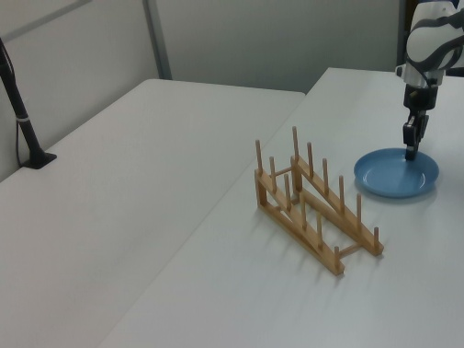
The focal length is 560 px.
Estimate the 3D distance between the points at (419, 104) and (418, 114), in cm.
2.4
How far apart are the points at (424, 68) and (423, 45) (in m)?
0.05
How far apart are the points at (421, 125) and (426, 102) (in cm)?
5.9
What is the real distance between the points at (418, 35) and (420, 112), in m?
0.23
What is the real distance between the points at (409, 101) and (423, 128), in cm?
8.6
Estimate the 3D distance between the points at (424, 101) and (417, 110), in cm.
2.4
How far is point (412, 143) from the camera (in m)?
1.34
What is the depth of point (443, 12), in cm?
120.5
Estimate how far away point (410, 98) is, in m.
1.31
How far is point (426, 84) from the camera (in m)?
1.27
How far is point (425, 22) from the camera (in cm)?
113.6
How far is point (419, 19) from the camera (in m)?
1.23
